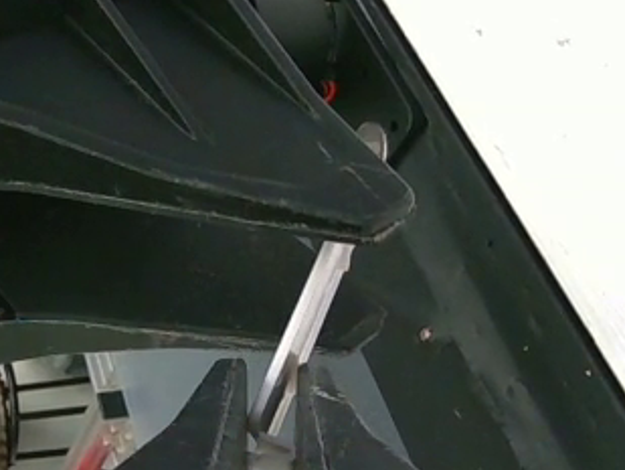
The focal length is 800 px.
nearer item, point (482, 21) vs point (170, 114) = Point (170, 114).
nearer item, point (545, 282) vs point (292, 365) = Point (292, 365).
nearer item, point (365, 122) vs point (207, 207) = Point (207, 207).
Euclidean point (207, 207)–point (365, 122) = 32.0 cm.
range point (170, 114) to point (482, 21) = 27.7 cm.
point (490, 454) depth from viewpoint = 37.9 cm.
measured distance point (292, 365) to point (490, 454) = 27.3 cm.
